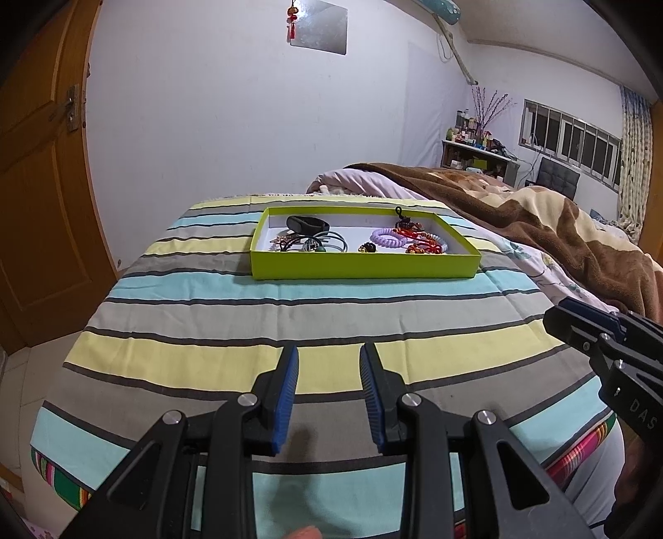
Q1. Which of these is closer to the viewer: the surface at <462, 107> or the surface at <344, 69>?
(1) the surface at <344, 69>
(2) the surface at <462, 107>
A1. 1

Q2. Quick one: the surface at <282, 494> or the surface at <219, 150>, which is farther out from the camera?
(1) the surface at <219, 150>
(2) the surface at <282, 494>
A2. 1

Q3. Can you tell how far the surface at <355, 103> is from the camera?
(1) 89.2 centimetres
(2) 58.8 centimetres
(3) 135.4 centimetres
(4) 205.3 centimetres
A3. 3

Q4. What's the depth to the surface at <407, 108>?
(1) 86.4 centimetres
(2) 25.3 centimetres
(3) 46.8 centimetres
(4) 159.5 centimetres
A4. 4

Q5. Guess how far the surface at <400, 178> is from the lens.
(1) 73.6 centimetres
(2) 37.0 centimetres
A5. 1

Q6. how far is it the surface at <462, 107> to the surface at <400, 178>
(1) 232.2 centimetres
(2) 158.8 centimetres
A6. 1

